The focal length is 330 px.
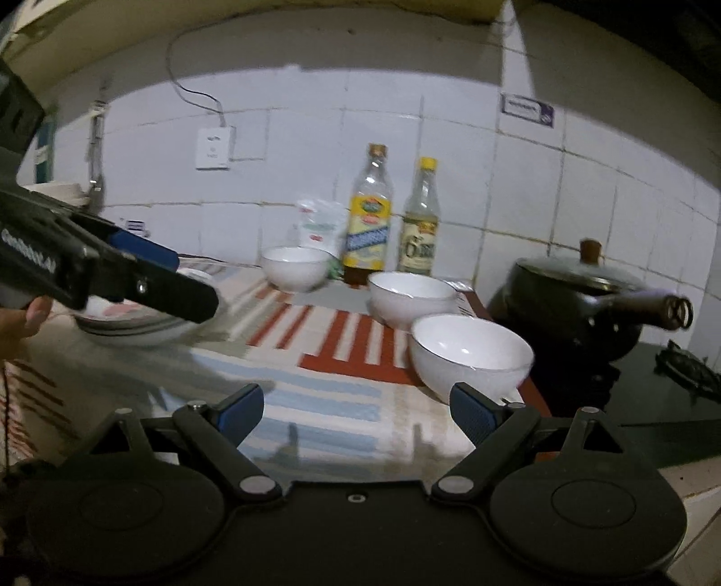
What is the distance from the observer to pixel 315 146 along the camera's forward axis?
0.605 metres

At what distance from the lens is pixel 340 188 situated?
0.631m

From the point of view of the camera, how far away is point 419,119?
0.563m

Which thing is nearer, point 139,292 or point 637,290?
point 139,292

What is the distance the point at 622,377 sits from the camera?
0.450m

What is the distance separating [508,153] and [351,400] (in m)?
0.569

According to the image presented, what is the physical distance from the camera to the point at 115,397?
24.7 cm

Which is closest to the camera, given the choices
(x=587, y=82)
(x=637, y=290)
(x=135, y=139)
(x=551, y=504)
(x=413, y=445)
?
(x=551, y=504)

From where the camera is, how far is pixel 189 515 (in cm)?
4.4

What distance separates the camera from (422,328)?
33.1 centimetres

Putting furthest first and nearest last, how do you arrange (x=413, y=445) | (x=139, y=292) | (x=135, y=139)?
1. (x=135, y=139)
2. (x=413, y=445)
3. (x=139, y=292)

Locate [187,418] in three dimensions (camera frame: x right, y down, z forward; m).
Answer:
(-0.046, 0.029, 0.081)

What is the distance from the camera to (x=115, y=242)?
0.184 metres

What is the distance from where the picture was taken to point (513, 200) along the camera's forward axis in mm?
595

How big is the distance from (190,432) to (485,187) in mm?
661

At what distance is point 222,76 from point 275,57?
0.126 metres

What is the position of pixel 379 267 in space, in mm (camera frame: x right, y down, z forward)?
(45, -85, 616)

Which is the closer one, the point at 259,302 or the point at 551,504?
the point at 551,504

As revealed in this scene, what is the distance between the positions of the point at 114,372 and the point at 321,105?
586mm

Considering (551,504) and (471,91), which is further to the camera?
(471,91)

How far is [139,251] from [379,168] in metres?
0.475

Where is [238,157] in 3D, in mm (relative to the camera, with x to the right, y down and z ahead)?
(-247, -330, 627)

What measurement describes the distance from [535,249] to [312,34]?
2.133ft
